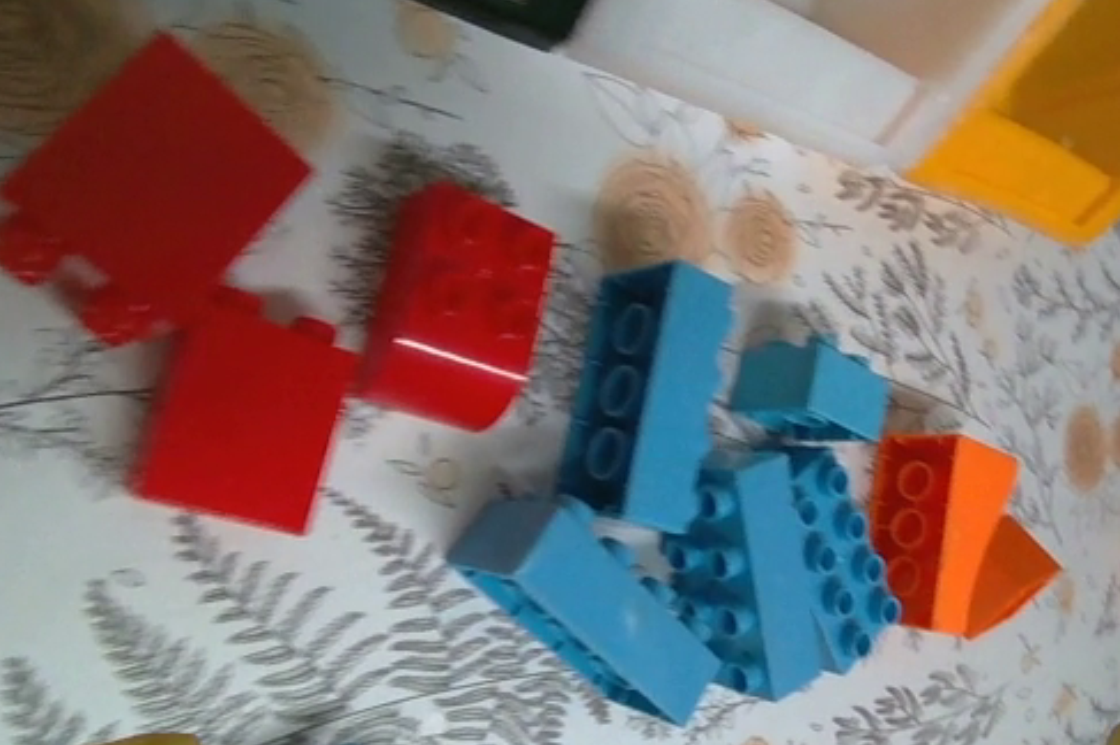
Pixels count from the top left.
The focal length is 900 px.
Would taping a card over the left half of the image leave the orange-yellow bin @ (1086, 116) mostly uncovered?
Yes.
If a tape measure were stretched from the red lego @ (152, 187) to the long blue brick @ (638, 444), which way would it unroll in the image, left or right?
Right.
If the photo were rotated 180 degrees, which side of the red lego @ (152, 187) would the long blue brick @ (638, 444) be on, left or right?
Left.
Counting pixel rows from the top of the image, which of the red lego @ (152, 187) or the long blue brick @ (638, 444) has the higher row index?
The long blue brick.
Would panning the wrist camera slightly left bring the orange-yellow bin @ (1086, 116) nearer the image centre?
No.
